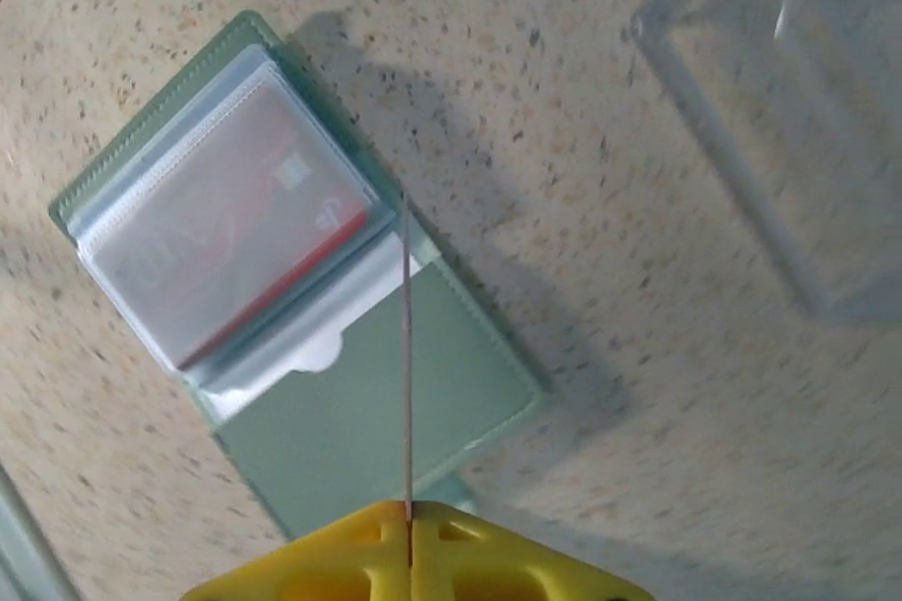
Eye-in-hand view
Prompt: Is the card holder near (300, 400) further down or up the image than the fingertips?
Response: Up

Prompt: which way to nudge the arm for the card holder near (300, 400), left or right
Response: Left

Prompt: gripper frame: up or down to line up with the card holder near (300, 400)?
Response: Down

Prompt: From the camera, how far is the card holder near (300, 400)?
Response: 208 mm

